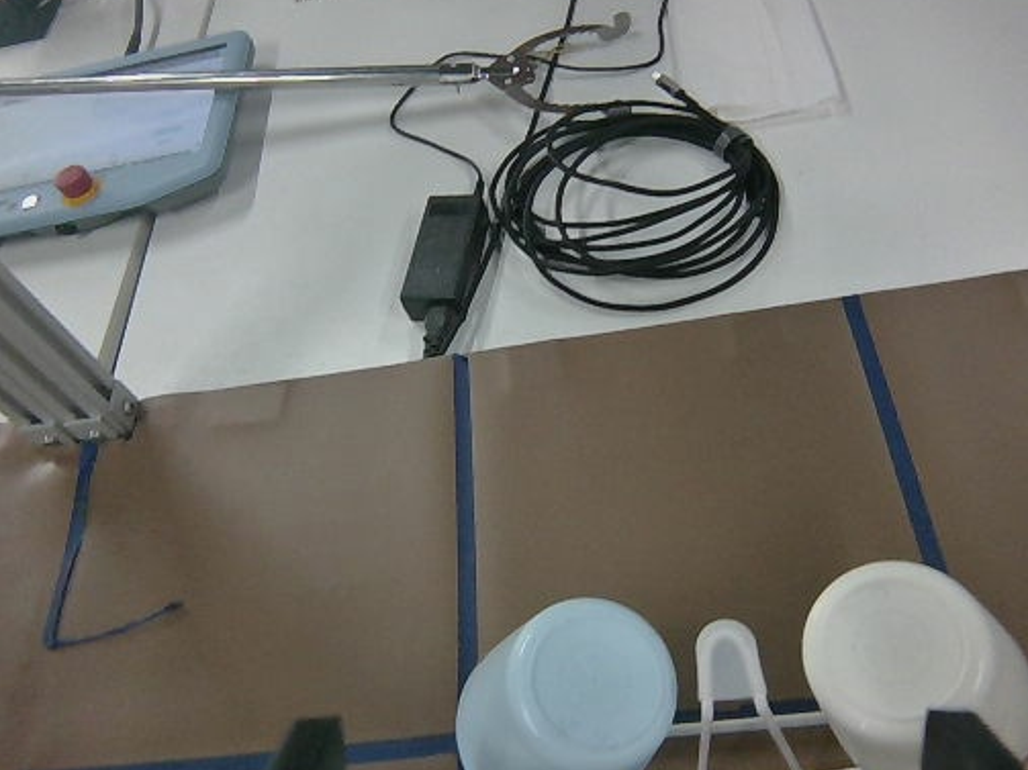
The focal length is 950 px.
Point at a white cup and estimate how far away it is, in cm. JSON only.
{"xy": [902, 644], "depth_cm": 30.1}
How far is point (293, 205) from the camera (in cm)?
81.3
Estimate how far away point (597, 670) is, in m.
0.312
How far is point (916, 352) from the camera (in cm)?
53.4
